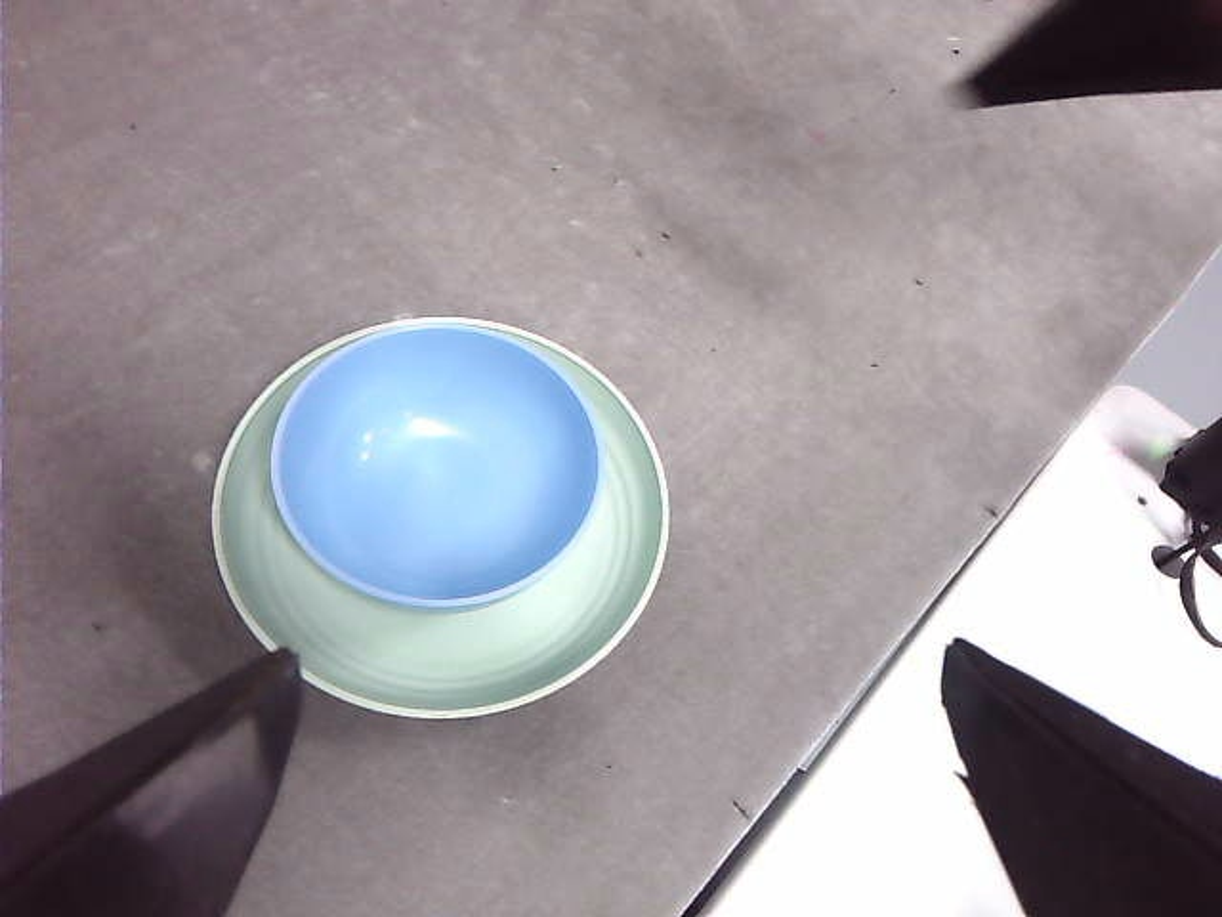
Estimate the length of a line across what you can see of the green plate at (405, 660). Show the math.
Actual span ≈ 19.5 cm
Opposite edges: (212, 517), (667, 517)
Span in the image = 667 - 212 = 455 px
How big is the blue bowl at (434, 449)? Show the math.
Actual span ≈ 13.6 cm
Opposite edges: (272, 466), (598, 466)
Span in the image = 598 - 272 = 326 px
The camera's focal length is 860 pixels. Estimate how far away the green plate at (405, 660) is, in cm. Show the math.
Depth = focal length * actual span / span in the image = 860 * 19.5 / 455 = 36.9 cm
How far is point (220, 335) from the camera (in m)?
0.438
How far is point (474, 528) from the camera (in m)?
0.396
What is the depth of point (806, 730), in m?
0.395
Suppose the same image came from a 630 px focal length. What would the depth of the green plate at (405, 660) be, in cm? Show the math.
Depth = focal length * actual span / span in the image = 630 * 19.5 / 455 = 27.0 cm
